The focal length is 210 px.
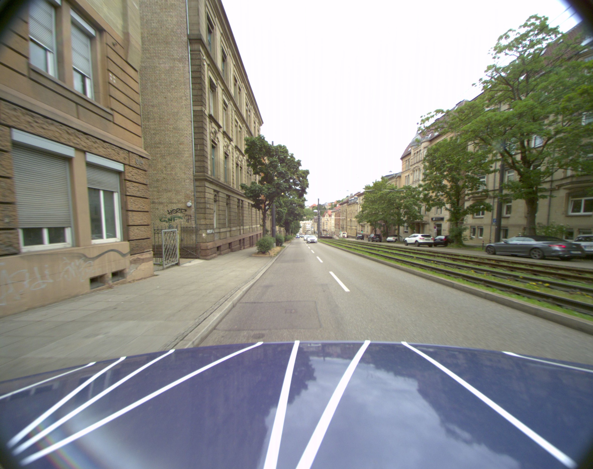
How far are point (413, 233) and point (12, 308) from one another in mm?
47869

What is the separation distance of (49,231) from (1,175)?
128 cm

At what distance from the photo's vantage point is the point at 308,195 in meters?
15.5

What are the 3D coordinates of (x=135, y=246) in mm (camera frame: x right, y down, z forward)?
(-5076, 295, 6527)

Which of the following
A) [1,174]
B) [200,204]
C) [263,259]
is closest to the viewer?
[1,174]

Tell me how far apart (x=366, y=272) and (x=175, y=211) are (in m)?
11.6

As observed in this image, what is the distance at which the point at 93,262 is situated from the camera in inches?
203

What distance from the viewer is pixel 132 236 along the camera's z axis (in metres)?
6.40

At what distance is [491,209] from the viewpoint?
22311mm

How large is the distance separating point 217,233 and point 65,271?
928 cm

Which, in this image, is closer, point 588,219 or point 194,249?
point 194,249

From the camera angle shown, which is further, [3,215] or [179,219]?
[179,219]

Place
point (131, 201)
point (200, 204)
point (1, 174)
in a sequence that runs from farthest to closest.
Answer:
point (200, 204) → point (131, 201) → point (1, 174)

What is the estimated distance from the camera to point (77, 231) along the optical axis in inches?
192

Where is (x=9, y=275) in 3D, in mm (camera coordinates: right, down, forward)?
(-5074, 672, 3671)

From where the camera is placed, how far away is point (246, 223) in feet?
68.4

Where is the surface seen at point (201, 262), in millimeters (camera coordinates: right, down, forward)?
(-5421, 1457, 11707)

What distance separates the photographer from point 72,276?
4.68 metres

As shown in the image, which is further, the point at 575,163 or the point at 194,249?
the point at 575,163

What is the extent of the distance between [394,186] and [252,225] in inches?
1236

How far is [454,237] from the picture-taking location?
76.2 ft

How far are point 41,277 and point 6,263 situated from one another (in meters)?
0.60

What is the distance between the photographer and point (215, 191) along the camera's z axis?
1316 centimetres
